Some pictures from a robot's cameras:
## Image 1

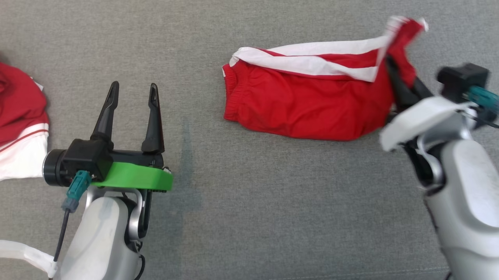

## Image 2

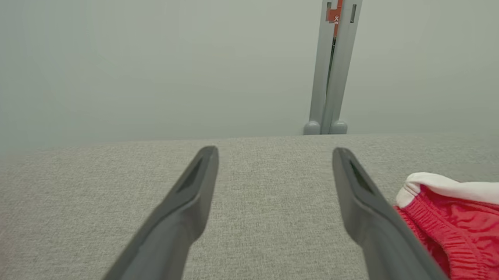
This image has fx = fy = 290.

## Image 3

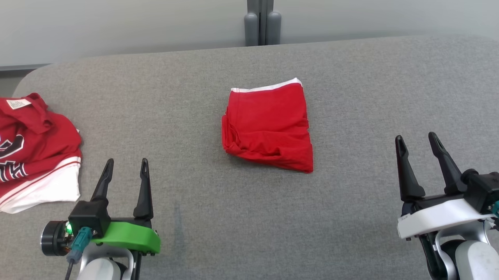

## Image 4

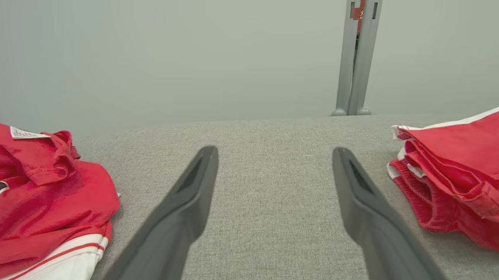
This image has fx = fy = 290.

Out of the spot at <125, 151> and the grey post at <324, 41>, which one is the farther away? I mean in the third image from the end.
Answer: Looks like the grey post at <324, 41>.
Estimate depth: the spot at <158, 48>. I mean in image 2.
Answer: Around 57 centimeters.
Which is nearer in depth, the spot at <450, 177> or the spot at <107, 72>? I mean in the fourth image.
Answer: The spot at <450, 177> is closer to the camera.
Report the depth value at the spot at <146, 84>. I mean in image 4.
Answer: Close to 72 centimeters.
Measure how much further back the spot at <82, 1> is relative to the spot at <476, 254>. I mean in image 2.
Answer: Looks like 36 centimeters.
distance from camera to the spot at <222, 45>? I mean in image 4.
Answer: It's about 66 centimeters away.
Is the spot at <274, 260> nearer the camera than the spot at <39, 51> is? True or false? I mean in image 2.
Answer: true
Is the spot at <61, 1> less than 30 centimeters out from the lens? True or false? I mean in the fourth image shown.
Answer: false
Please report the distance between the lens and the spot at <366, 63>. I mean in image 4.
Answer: Approximately 67 centimeters.
